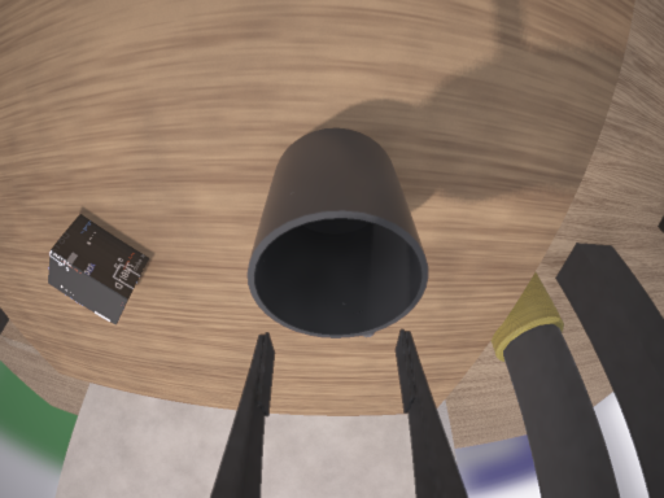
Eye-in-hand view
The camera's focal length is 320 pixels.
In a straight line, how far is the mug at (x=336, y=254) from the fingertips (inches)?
roughly 3.6 in
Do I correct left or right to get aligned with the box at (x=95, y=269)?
left
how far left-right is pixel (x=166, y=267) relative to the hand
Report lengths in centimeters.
14.3 cm to the left
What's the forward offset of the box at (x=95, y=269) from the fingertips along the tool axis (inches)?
roughly 2.9 in
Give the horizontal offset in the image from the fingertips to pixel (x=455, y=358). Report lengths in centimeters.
15.1 cm to the right
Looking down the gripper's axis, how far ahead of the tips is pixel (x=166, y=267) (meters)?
roughly 0.112 m
